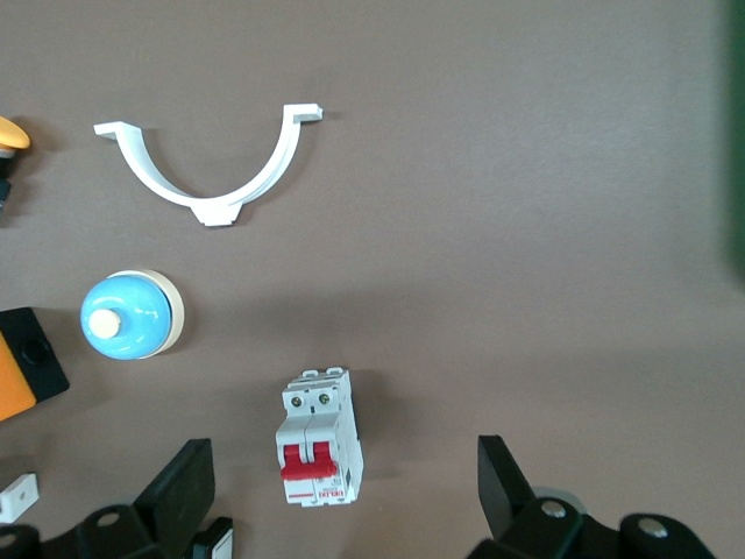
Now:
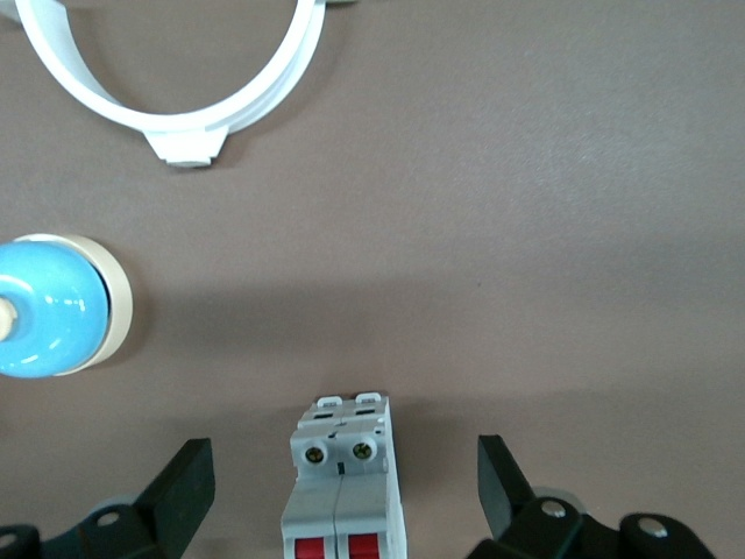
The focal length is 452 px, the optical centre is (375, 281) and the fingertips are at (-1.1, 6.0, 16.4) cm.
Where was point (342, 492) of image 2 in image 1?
[311, 421]
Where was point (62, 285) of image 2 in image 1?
[143, 302]
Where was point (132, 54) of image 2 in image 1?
[182, 156]
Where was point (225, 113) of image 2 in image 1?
[239, 196]
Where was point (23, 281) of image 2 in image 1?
[123, 299]
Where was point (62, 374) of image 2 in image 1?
[142, 357]
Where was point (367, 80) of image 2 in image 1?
[329, 168]
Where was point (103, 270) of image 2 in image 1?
[166, 292]
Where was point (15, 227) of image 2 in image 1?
[111, 265]
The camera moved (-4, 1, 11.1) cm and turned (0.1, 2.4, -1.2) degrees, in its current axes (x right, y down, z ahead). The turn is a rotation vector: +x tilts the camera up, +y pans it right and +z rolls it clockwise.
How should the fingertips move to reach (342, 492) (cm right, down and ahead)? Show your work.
Same point in image 1: (311, 421)
Lens distortion: small
With the camera's turn undone = (311, 421) rotated by (-0.1, -2.4, 1.2) degrees = (289, 421)
Disparity in y = 421 - 492 = -71 px
Pixels from centre = 421 - 281 = 140 px
Depth = (focal length * move down - pixels from centre * move ahead) / disparity = (452 * 1 - 140 * 11.1) / (-71) = (452 - 1554) / (-71) = -1102 / (-71) = 15.5 cm
Right of the camera = (x - centre x) * depth / focal length = (342 - 375) * 15.5 / 452 = -1.1 cm
Down from the camera = (y - centre y) * depth / focal length = (492 - 281) * 15.5 / 452 = 7.2 cm
Offset = (right, down, depth) - fingertips = (-1.1, 7.2, 15.5) - (-1.1, 6.0, 16.4) = (0.0, 1.2, -0.9) cm
Between the fingers? maybe
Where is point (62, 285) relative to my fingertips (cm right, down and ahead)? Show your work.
Same point in image 1: (143, 302)
Lens distortion: small
With the camera's turn undone = (143, 302) rotated by (-0.1, -2.4, 1.2) degrees = (118, 298)
Disparity in x = 118 - 62 = 56 px
Pixels from centre = 118 - 375 = -257 px
Depth = (focal length * move right - pixels from centre * move ahead) / disparity = (452 * (-4) - (-257) * 11.1) / 56 = (-1808 - (-2852.7)) / 56 = 1044.7 / 56 = 18.7 cm
Right of the camera = (x - centre x) * depth / focal length = (62 - 375) * 18.7 / 452 = -12.9 cm
Down from the camera = (y - centre y) * depth / focal length = (285 - 281) * 18.7 / 452 = 0.2 cm
Offset = (right, down, depth) - fingertips = (-12.9, 0.2, 18.7) - (-1.1, 6.0, 16.4) = (-11.8, -5.8, 2.3) cm
Between the fingers? no
